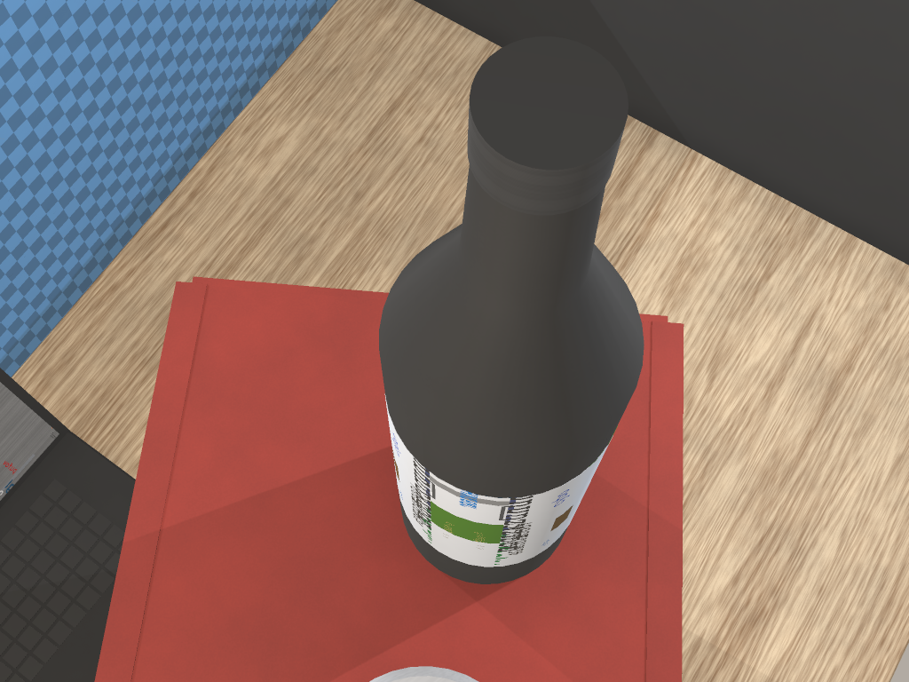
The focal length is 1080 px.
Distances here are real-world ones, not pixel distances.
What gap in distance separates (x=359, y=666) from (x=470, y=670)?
4.6 centimetres

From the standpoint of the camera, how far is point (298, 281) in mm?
1136

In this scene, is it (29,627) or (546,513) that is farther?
(29,627)

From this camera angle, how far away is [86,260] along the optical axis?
1.205m

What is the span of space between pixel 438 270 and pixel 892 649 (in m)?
0.886

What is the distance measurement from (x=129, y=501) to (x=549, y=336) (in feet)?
2.795

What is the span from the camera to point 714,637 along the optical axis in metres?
1.003

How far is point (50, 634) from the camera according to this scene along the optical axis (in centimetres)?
98.3

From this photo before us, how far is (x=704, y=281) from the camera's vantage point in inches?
44.96

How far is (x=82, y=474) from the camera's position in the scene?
1.042 meters

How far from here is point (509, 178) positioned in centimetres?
20.5

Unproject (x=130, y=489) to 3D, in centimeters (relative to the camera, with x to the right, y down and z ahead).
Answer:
(-31.0, 14.2, 103.7)

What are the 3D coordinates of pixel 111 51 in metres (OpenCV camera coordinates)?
(-0.331, -0.279, 1.047)

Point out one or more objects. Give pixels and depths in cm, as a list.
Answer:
- bottle [514, 322]: 25.9 cm

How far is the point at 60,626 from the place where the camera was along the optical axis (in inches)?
38.83

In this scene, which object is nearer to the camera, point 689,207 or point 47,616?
point 47,616

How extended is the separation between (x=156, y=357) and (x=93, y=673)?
31.0cm

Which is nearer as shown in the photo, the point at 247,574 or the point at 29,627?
the point at 247,574
